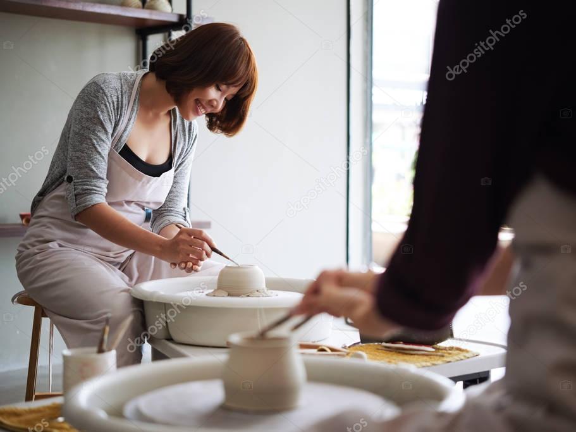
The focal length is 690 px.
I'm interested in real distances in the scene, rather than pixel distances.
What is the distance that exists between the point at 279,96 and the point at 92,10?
1291 mm

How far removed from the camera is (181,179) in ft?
7.08

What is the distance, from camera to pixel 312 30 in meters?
4.05

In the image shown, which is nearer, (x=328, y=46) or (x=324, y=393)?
(x=324, y=393)

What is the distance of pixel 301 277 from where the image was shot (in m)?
4.22

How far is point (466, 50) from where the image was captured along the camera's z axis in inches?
25.7

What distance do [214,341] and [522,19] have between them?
1.02m

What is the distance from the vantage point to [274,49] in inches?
153

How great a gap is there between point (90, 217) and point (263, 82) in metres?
2.25

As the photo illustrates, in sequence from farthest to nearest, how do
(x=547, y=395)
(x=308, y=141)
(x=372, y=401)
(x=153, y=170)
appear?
(x=308, y=141) > (x=153, y=170) > (x=372, y=401) > (x=547, y=395)

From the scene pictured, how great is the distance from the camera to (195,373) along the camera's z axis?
0.89 meters

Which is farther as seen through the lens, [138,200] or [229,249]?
[229,249]

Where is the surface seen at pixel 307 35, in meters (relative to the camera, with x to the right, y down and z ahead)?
(0.11, -1.05, 4.03)

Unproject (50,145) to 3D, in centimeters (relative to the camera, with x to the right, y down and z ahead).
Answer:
(-110, -33, 321)

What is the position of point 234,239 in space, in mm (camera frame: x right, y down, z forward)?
(-292, 127, 3762)

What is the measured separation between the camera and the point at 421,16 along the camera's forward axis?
4.22m

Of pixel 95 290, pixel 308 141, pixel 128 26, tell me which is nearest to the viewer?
pixel 95 290

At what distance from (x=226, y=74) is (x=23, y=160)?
1.62 metres

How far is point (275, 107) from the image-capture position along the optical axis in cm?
392

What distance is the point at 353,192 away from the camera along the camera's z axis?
4333mm

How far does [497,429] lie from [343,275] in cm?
26

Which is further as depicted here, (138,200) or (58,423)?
(138,200)

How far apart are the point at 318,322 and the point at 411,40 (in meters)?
3.08
